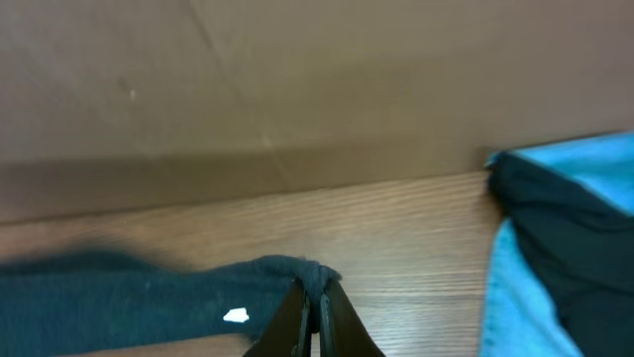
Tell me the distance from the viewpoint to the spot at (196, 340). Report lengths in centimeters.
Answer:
40.8
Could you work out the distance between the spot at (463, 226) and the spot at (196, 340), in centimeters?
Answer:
37.4
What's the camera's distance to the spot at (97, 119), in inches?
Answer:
13.5
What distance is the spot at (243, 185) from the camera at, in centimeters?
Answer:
47.5
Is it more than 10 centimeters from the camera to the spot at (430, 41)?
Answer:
Yep.
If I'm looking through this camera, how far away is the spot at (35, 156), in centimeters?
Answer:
39.6
